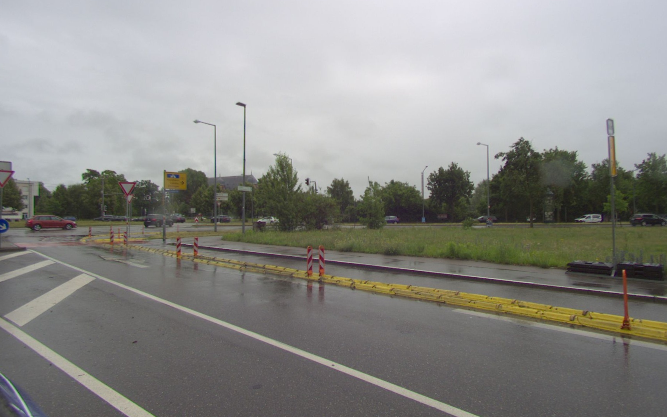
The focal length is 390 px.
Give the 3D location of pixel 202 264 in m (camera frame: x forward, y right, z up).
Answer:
(12.43, -4.21, -1.76)

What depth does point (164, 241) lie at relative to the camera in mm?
27113

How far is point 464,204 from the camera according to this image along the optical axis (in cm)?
7805

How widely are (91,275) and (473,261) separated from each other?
418 inches

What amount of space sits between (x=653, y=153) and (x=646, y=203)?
11.2m

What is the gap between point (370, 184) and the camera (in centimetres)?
7514

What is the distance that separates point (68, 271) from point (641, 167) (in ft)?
301

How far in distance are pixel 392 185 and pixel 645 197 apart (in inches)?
1924

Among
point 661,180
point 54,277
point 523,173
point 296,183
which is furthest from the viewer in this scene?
point 661,180

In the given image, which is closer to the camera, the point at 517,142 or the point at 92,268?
the point at 92,268

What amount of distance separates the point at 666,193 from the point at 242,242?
275ft

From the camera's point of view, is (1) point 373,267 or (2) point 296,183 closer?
(1) point 373,267

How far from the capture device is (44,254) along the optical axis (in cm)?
1574

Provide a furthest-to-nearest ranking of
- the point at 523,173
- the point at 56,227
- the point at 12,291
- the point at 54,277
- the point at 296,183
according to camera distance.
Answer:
1. the point at 523,173
2. the point at 56,227
3. the point at 296,183
4. the point at 54,277
5. the point at 12,291

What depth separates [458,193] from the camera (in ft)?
227

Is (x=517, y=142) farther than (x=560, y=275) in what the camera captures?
Yes

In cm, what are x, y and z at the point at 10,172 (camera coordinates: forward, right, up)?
(1949, -1649, 179)

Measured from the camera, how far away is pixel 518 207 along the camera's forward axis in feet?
251

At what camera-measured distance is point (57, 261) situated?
1320 centimetres

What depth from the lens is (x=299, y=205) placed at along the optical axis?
3035 centimetres

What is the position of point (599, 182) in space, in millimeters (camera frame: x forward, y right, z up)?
(72248, 49064, 4633)

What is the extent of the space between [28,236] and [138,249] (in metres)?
26.4

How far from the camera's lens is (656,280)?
8.18 metres
